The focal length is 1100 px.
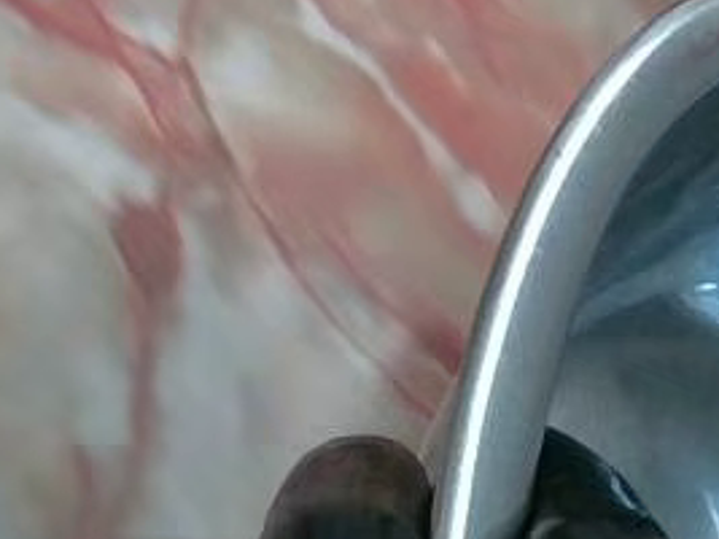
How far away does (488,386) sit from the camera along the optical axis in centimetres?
7.7

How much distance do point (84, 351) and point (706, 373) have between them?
0.322 feet

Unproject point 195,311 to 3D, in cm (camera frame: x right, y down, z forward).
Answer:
(-3.0, 0.8, 19.7)

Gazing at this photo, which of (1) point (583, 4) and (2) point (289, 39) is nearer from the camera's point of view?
(2) point (289, 39)

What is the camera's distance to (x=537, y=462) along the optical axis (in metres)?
0.079

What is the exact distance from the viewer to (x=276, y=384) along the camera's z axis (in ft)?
0.655

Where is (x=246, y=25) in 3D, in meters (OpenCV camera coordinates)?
(-0.025, -0.053, 0.249)

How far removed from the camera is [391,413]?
8.37 inches

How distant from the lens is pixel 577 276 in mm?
86

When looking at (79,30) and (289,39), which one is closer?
(79,30)

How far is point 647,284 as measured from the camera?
0.149 metres

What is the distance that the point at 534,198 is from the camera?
0.087 meters

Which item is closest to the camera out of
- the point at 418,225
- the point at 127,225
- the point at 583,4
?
the point at 127,225

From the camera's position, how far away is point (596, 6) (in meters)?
0.363

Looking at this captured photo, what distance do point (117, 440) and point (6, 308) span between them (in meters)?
0.027

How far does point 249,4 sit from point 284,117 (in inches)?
1.22

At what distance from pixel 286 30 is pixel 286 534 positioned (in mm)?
200

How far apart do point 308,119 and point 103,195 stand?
0.061 meters

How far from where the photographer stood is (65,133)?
0.661 feet

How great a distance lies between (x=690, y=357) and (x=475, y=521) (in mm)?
93

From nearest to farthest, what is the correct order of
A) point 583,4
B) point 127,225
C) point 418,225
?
point 127,225
point 418,225
point 583,4

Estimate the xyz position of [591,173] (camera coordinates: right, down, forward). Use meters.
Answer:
(0.019, -0.007, 0.089)
